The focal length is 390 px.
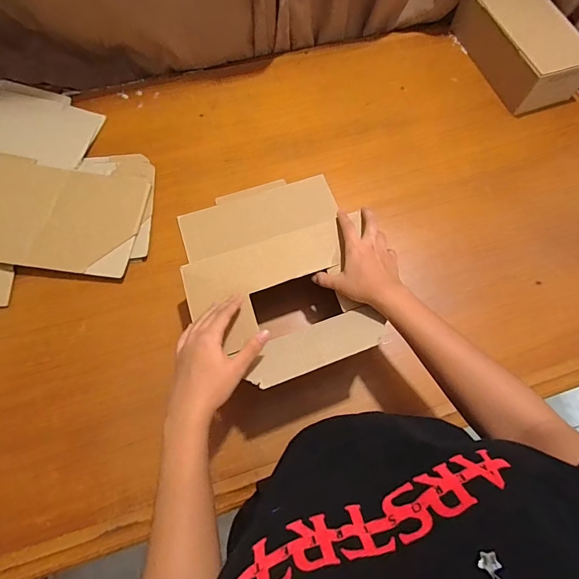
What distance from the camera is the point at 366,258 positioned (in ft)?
1.60

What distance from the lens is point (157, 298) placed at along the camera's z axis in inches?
24.43

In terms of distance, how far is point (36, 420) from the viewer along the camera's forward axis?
0.57 metres

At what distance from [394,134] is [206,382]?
57.6 cm

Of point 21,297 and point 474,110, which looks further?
point 474,110

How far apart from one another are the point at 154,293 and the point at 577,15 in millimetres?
931

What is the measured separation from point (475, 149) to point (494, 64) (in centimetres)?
19.1

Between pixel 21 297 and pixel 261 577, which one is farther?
pixel 21 297

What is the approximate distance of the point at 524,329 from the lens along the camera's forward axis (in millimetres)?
604

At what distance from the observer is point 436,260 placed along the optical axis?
632 millimetres

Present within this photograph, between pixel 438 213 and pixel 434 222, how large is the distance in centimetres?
2.0

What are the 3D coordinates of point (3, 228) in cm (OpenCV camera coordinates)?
(-44.4, -9.8, 62.4)

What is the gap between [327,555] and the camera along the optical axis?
205 millimetres

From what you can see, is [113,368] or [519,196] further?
[519,196]

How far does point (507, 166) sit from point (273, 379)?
57.3 centimetres

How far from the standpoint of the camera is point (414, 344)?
440 millimetres

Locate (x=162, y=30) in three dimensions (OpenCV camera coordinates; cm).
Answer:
(-22.1, -45.4, 65.2)

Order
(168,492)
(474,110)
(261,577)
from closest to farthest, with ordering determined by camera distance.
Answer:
(261,577), (168,492), (474,110)

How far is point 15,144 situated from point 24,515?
0.56 meters

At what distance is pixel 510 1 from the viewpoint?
67.3cm

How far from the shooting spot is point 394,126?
0.72 m

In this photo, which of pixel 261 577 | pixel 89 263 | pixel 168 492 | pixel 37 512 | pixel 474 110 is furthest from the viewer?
pixel 474 110

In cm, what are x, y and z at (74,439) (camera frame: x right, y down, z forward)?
(-29.0, 20.0, 56.4)
